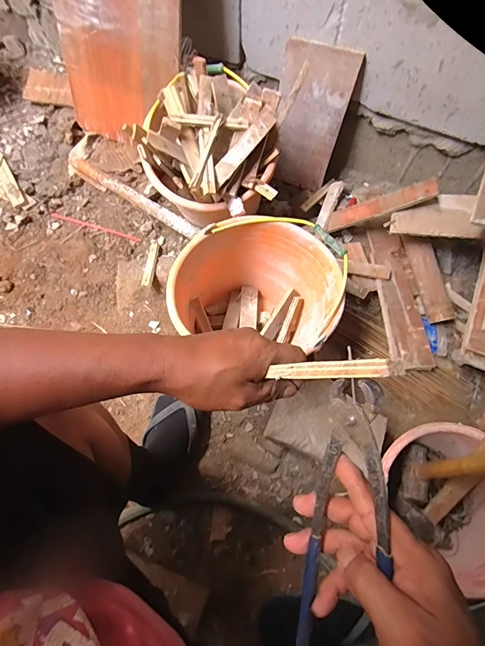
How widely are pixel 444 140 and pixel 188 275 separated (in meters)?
0.690

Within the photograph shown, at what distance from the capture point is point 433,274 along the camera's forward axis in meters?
0.830

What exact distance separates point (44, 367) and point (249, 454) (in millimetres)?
581

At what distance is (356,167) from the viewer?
0.962 metres

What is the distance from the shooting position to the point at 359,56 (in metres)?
0.717

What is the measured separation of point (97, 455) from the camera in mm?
409

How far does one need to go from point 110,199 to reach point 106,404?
0.564m

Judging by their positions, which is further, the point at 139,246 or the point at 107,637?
the point at 139,246

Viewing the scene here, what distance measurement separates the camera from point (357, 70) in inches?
28.91

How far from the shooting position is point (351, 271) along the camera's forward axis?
86.7 centimetres

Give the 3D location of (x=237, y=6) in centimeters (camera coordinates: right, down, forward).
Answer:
(-1.1, -68.6, 74.8)

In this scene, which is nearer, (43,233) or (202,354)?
(202,354)

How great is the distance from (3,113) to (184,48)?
26.41 inches

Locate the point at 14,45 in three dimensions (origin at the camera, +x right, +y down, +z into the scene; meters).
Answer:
(-0.737, -0.897, 1.114)

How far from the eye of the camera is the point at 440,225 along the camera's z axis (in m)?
0.777

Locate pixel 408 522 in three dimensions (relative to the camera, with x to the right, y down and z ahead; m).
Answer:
(0.316, 0.381, 0.658)

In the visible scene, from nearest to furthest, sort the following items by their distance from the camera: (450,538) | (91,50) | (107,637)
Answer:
(107,637)
(450,538)
(91,50)

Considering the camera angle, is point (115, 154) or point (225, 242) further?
point (115, 154)

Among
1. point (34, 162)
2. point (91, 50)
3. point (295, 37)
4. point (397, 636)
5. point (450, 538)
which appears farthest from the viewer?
point (34, 162)

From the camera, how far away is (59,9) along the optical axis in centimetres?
79.4

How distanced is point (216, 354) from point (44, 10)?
4.290ft

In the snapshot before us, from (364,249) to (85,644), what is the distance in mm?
908

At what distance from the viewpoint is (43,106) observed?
103.3 centimetres
